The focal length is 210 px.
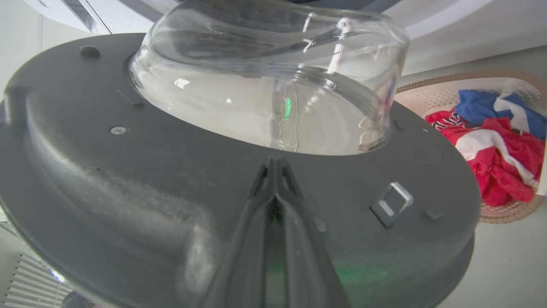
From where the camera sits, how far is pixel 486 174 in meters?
0.33

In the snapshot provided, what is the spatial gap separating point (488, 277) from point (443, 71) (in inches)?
17.44

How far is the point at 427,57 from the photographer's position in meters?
0.40

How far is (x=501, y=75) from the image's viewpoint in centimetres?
30.4

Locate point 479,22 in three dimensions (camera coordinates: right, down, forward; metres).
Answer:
(0.291, -0.180, 0.277)

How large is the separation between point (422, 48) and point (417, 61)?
0.06 meters

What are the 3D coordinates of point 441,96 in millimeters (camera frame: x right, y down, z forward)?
(352, -114, 425)

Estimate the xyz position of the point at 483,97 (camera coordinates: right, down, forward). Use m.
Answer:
(0.381, -0.096, 0.362)

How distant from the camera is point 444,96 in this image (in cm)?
42.4

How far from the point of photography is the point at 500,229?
0.40m

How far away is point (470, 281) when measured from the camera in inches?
17.13

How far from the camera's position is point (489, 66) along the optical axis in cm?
38.1

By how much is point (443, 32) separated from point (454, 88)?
0.416ft

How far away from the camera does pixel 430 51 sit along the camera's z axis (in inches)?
14.71

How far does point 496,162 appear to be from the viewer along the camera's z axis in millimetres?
324

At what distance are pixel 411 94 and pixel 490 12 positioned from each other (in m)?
0.21

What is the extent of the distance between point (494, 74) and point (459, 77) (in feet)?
0.16
